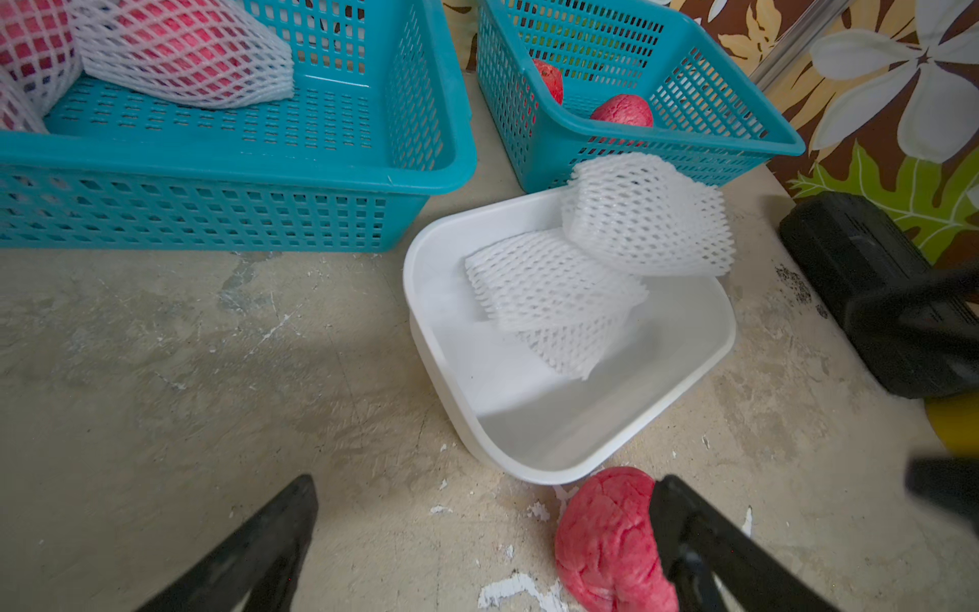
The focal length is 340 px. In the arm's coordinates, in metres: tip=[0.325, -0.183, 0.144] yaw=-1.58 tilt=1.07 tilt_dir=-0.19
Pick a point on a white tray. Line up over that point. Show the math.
White tray: pixel (542, 426)
Where the gripper would land: (416, 519)
Error right in the picture ≈ 0.083 m
Error up in the picture ≈ 0.056 m
Picture right, in the arm's axes = (cos(yaw), sin(yaw)) = (cos(-1.58), sin(-1.58)) = (-0.009, -1.000)
Picture up, in the arm's axes = (-sin(yaw), cos(yaw)) = (1.000, -0.009)
Move = error right × picture right + error up × picture up = 0.083 × (-0.009, -1.000) + 0.056 × (1.000, -0.009) = (0.055, -0.084) m
Target = tip + move = (0.325, -0.183) + (0.055, -0.084) = (0.380, -0.267) m
Length of the move = √(0.055² + (-0.084)²) = 0.100 m
Lined up before the move (within 0.02 m)? 0.100 ≥ 0.02, so no
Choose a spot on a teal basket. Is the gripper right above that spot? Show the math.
Teal basket: pixel (317, 171)
Where the gripper would land: (416, 519)
Error right in the picture ≈ -0.076 m
Error up in the picture ≈ 0.126 m
Picture right, in the arm's axes = (cos(yaw), sin(yaw)) = (cos(-1.58), sin(-1.58)) = (-0.009, -1.000)
Picture up, in the arm's axes = (-sin(yaw), cos(yaw)) = (1.000, -0.009)
Move = error right × picture right + error up × picture up = -0.076 × (-0.009, -1.000) + 0.126 × (1.000, -0.009) = (0.127, 0.075) m
Target = tip + move = (0.325, -0.183) + (0.127, 0.075) = (0.452, -0.108) m
Length of the move = √(0.127² + 0.075²) = 0.147 m
Lined up (within 0.02 m)? 0.147 ≥ 0.02, so no
